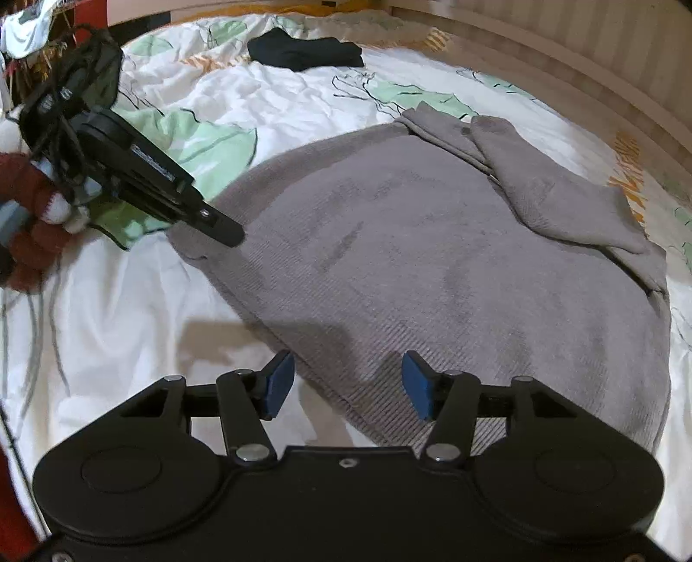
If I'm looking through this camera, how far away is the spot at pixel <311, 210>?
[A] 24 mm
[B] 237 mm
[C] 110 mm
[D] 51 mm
[B] 237 mm
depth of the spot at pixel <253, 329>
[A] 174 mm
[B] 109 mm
[A] 174 mm
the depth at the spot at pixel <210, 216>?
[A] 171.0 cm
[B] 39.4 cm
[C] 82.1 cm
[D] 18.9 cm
[D] 18.9 cm
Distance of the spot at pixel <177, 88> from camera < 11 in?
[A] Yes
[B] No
[B] No
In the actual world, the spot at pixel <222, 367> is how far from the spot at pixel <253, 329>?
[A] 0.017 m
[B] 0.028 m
[B] 0.028 m
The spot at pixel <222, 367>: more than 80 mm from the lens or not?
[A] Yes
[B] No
[A] Yes
